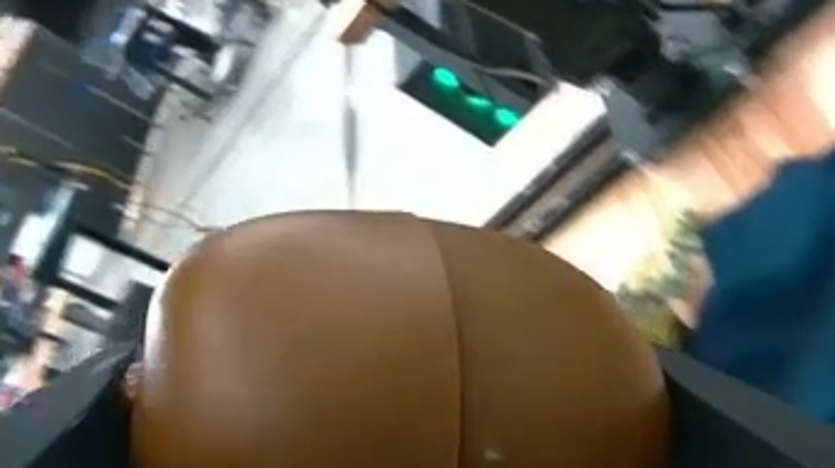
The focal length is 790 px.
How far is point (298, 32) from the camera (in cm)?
569.8
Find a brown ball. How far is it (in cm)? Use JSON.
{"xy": [402, 408], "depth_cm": 7.9}
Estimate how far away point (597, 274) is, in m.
0.711
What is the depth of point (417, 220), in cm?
9.5
